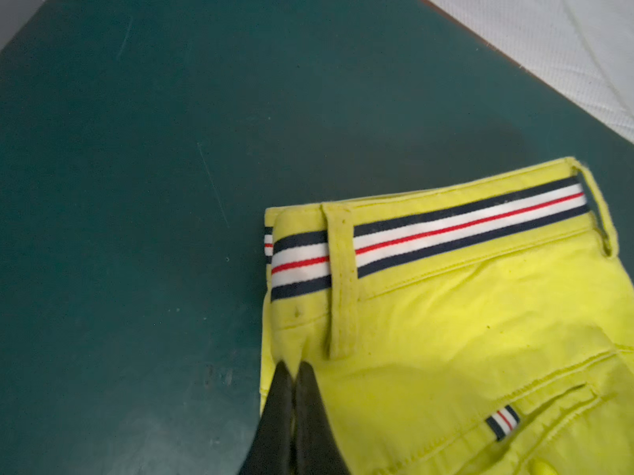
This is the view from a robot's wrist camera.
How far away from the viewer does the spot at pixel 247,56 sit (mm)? 171 mm
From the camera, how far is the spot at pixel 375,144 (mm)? 182 mm
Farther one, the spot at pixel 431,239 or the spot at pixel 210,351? the spot at pixel 431,239
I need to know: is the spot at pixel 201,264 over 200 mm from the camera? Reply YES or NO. NO
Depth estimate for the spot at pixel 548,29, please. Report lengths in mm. 207 mm
